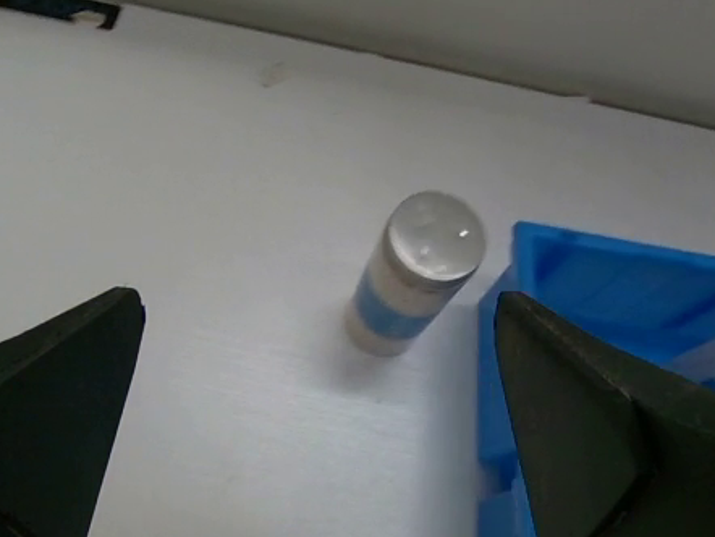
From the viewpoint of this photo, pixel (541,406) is 0.117m away.
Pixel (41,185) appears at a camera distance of 0.495m.
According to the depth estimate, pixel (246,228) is 0.512m from the camera.
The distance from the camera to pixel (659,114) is 0.659m.
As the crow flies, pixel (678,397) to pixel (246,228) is 0.449m.
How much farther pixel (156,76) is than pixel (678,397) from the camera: 0.473m.
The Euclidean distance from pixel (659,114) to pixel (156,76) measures 0.506m.
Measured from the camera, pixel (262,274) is 0.499m away.
